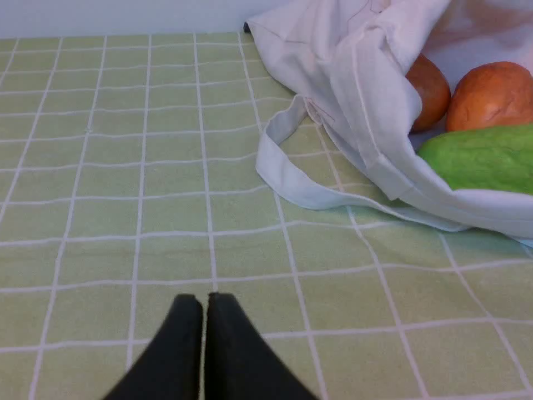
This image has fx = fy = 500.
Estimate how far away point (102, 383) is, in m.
0.247
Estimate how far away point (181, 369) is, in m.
0.082
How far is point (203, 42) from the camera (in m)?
0.517
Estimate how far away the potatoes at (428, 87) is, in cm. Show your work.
Physical size ≈ 5.1 cm
Endpoints: (425, 56), (432, 127)
Size in the image = √((432 − 425)² + (127 − 56)²) = 71 px
Distance from the camera = focal length × physical size / size in the image = 500 × 5.1 / 71 = 35.9 cm
